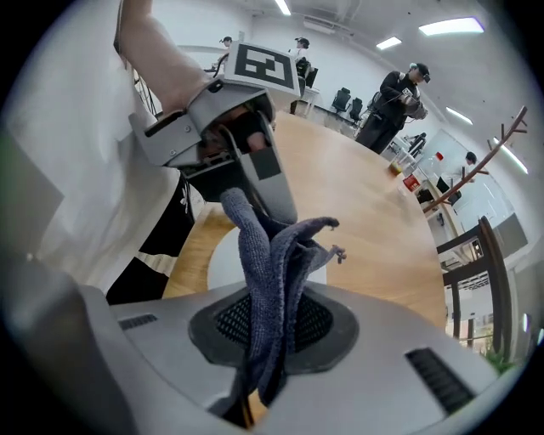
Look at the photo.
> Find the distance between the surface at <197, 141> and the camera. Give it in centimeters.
8.7
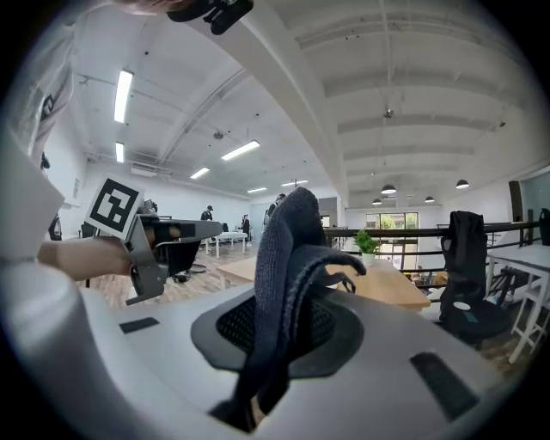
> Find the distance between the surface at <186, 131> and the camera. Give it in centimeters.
260.7
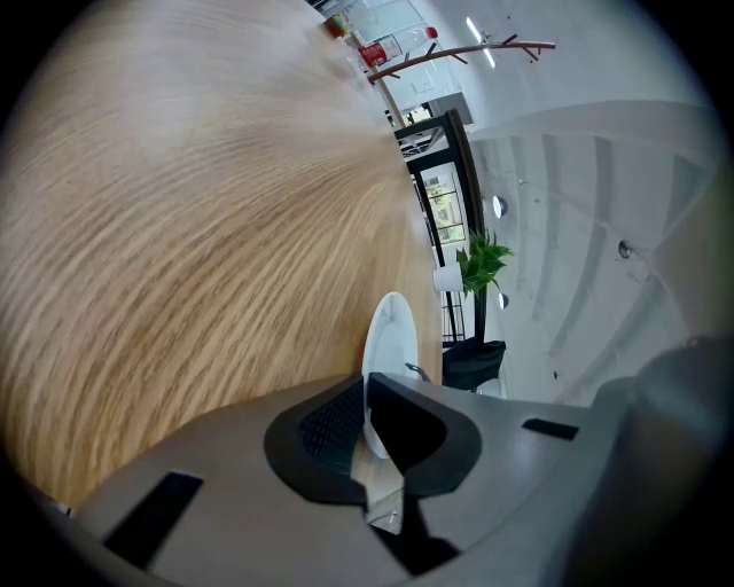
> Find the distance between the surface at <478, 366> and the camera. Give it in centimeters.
108.0
